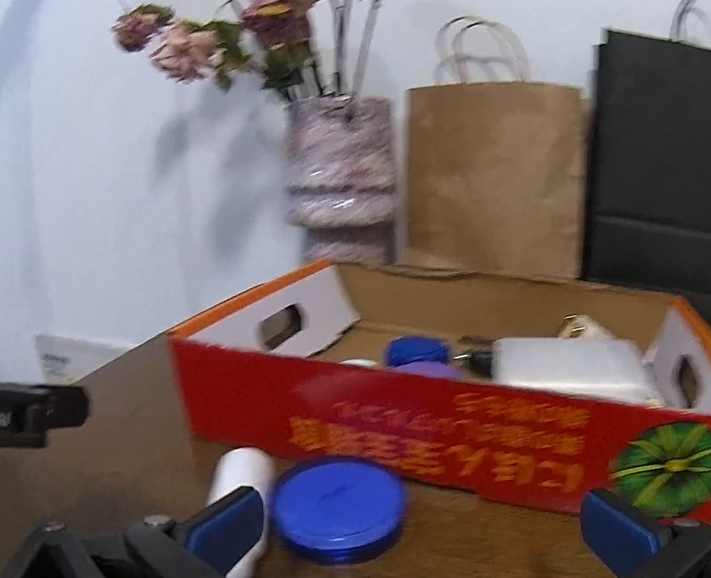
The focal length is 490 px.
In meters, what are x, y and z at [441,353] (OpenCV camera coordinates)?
(0.068, 0.051, 0.381)

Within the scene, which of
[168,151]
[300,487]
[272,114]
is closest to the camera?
[300,487]

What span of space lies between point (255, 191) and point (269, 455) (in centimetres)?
50.9

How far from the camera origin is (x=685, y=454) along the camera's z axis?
17.6 centimetres

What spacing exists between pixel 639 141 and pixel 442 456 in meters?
0.370

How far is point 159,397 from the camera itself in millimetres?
365

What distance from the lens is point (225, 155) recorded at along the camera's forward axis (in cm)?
72.2

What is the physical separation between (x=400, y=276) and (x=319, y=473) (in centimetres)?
25.3

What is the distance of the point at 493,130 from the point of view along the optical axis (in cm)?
50.5

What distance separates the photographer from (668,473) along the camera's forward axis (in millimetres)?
181

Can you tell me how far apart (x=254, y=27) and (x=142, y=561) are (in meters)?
0.481

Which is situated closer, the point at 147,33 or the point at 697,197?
the point at 697,197

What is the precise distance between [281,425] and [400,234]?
0.409 metres

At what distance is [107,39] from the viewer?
2.519ft

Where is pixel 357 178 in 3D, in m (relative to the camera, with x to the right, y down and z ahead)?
(0.000, -0.121, 0.521)

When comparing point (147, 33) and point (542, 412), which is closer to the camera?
point (542, 412)

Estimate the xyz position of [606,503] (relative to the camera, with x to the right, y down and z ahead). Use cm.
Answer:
(6.2, 5.2, 10.0)

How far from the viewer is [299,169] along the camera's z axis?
0.534 m

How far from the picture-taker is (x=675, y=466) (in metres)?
0.179

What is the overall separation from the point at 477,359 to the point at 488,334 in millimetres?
73

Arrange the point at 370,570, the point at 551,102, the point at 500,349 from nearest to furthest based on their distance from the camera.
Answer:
the point at 370,570 < the point at 500,349 < the point at 551,102

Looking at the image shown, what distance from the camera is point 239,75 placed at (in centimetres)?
68.0

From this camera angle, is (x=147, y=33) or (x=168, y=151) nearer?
(x=147, y=33)
